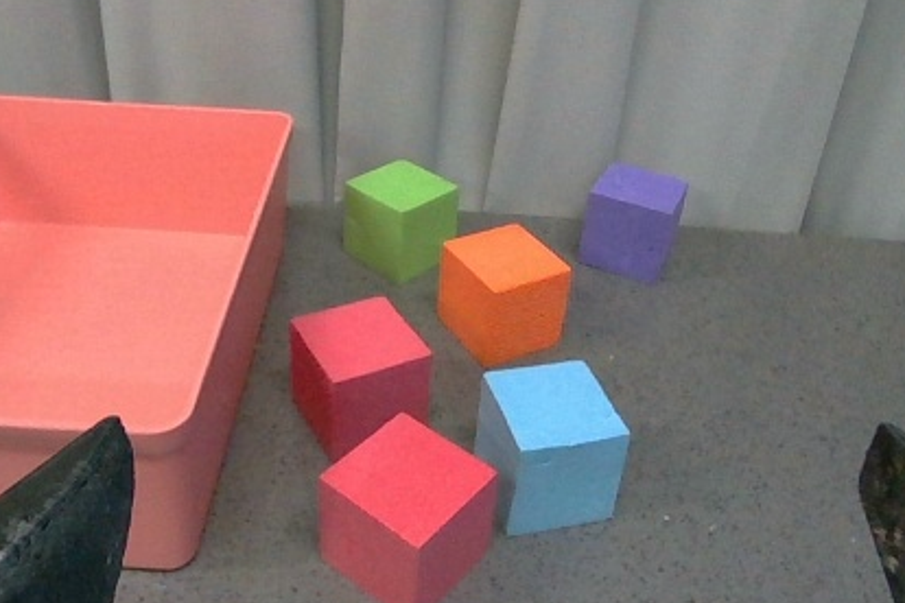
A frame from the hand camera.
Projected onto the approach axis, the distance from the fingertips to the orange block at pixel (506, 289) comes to 15.0 inches.
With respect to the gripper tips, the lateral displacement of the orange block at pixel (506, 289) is 1.9 inches right.
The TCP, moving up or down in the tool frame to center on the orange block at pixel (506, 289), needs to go 7.7 inches down.
